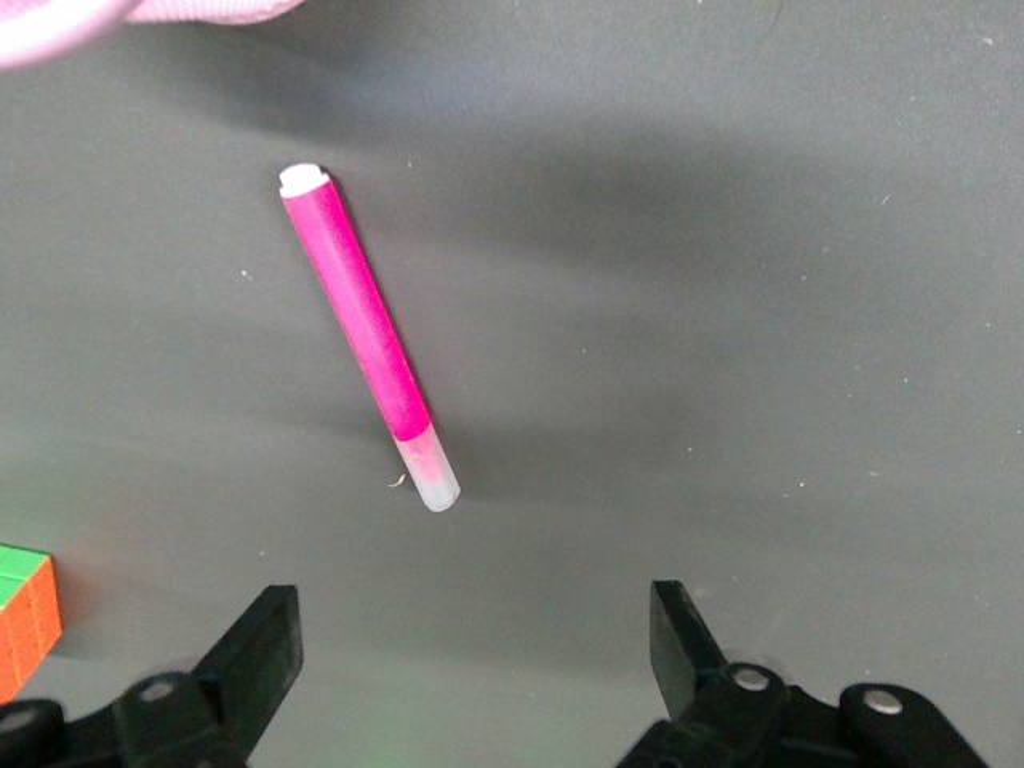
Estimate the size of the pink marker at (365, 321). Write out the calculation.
Physical size: about 13.2 cm
Opposite edges: (296, 166), (447, 506)
Size in the image = sqrt((447 - 296)^2 + (506 - 166)^2) = 372 px
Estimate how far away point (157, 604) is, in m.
0.297
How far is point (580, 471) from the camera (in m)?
0.249
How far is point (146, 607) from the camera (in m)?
0.298
